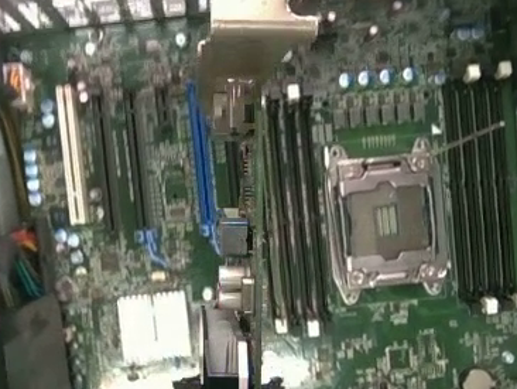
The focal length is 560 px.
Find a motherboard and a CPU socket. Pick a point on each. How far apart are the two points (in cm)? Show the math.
Motherboard: pixel (391, 326), depth ≈ 36.6 cm
CPU socket: pixel (384, 200), depth ≈ 36.0 cm
Difference in the image plane ≈ 8.3 cm
Depth difference = 36.6 - 36.0 = 0.6 cm
Total distance = √(difference in the image plane² + depth difference²) = √(8.3² + 0.6²) = 8.3 cm
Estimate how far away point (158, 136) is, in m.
0.360
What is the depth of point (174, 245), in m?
0.362
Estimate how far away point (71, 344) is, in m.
0.364
